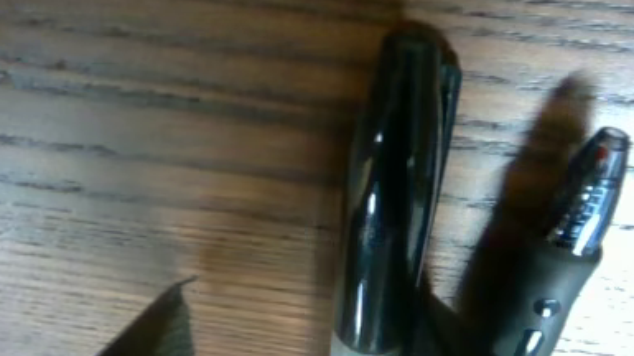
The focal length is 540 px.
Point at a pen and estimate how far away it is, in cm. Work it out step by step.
Pixel: (400, 140)
Edges: (345, 216), (429, 233)
Apparent size = √((429 - 345)² + (233 - 216)²) = 86 px
True size ≈ 1.2 cm
Distance = focal length · true size / apparent size = 540 · 1.2 / 86 = 7.5 cm
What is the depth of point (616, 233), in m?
0.083
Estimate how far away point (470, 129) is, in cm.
7.7
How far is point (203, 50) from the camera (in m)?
0.077
